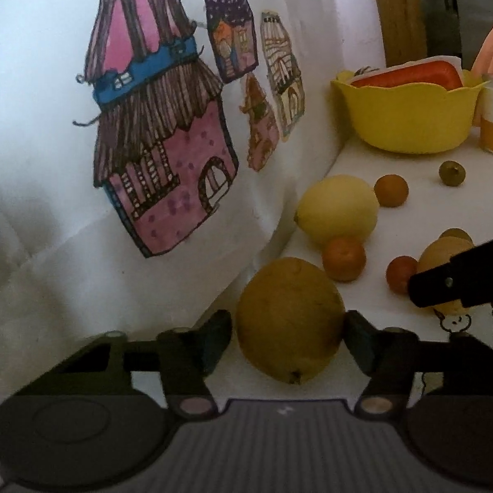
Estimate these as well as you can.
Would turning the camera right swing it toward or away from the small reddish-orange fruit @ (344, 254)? Toward.
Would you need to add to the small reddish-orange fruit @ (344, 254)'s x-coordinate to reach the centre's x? No.
